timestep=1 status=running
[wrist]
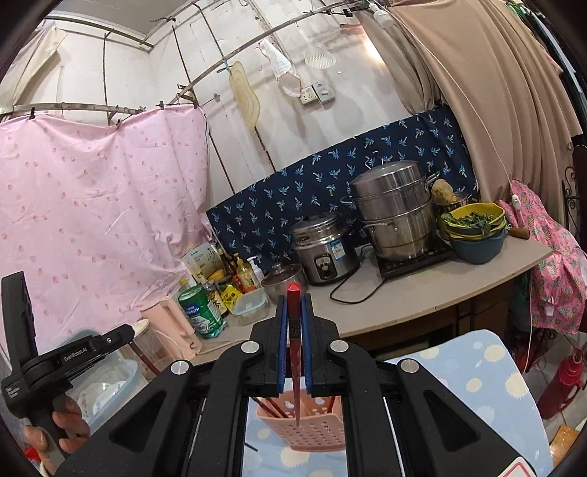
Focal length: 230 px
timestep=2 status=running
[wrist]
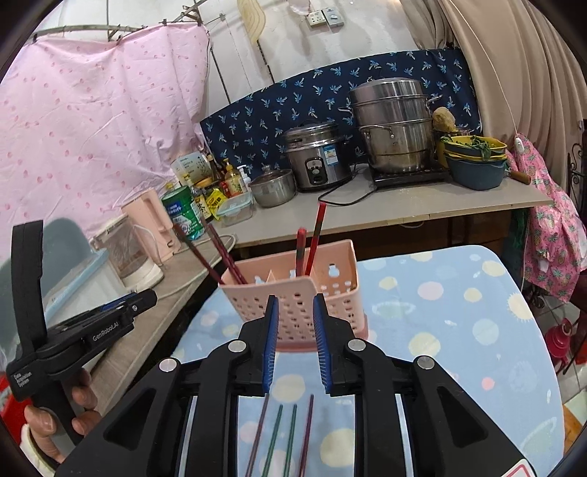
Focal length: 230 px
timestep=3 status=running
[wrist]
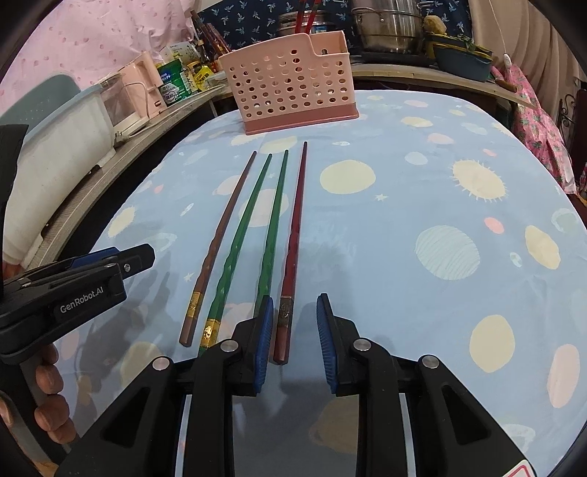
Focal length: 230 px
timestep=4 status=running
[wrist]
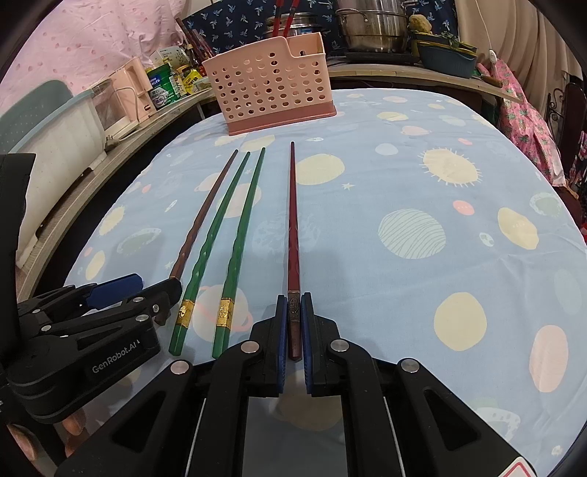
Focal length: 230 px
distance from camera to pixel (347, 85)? 21.6 inches
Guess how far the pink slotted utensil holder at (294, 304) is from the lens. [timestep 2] 11.1 inches
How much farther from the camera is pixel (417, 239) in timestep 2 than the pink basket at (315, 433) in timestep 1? 14.8 inches
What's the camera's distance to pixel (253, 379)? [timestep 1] 2.5 inches
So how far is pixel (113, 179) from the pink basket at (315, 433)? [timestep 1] 43.7 inches
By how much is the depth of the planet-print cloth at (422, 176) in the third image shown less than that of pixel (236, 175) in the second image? 33.6 inches
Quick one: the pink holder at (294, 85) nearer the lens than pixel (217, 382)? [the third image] nope
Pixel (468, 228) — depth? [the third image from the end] 23.2 inches
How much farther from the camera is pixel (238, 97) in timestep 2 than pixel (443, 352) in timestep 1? 26.0 inches
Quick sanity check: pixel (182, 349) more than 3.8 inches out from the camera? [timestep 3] yep
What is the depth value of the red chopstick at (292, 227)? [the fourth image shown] 6.6 inches
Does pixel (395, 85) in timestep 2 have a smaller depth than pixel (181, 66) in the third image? yep
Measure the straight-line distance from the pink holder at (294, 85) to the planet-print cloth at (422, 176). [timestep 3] 8.6 inches
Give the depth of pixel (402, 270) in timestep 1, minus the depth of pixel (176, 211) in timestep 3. 19.1 inches
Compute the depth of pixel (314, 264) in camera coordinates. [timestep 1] 35.3 inches
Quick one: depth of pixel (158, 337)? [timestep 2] 14.7 inches
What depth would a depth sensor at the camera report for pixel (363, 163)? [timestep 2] 42.4 inches
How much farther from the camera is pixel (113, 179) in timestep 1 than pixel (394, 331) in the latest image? 24.2 inches
